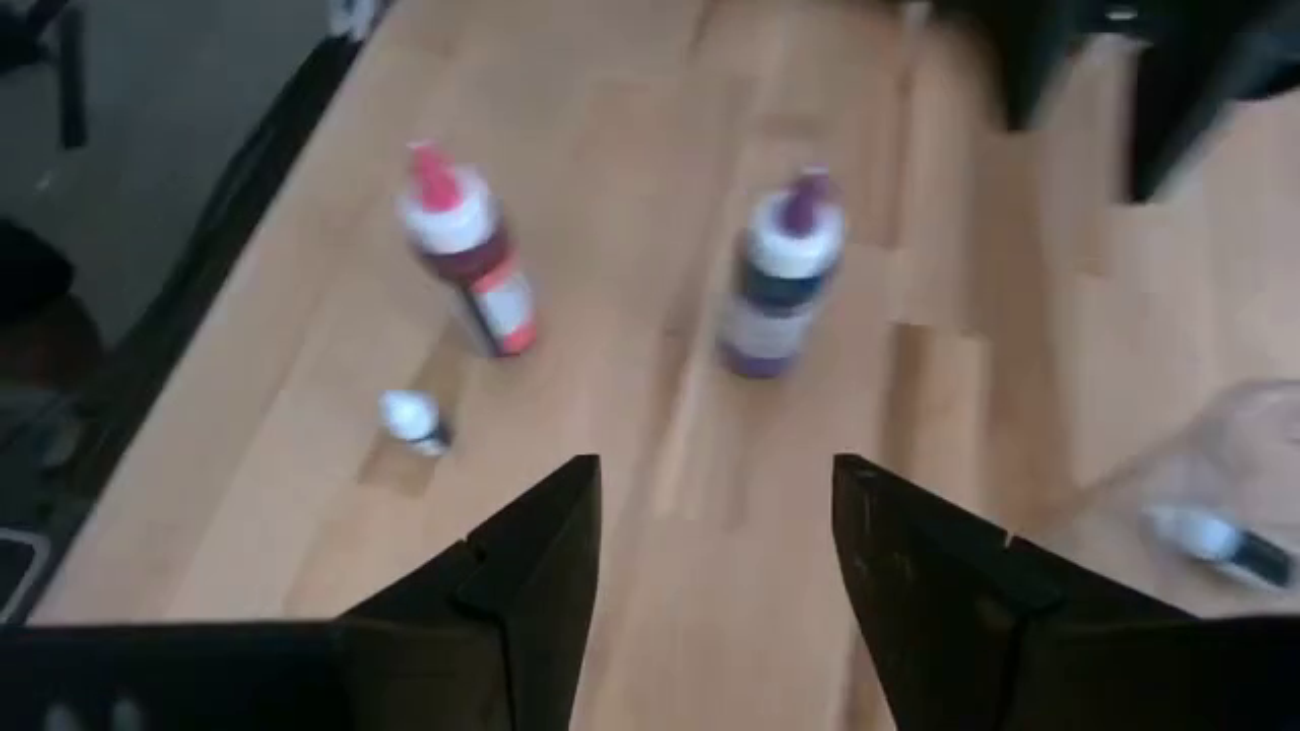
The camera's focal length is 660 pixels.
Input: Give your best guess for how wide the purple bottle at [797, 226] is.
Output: 1.2 in
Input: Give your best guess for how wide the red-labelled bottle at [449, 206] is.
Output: 1.2 in
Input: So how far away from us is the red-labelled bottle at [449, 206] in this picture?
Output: 8.5 in
